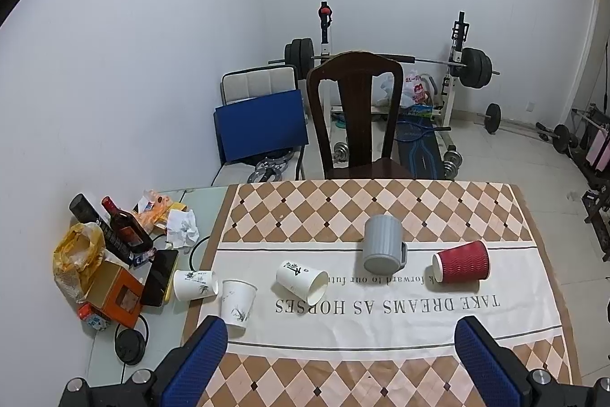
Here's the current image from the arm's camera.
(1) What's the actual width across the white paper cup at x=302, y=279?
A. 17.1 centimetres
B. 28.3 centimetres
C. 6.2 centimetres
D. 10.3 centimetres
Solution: C.
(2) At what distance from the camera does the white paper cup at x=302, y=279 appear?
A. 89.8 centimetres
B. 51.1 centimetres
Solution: B.
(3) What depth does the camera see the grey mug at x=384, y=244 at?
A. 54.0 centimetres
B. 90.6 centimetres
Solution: A.
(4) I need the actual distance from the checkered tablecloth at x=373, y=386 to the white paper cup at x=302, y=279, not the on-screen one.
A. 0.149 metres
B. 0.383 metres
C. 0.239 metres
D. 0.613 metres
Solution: C.
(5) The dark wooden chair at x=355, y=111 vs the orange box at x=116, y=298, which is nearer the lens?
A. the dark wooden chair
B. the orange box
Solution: B.
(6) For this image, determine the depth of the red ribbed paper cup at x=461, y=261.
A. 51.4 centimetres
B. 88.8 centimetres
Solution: A.
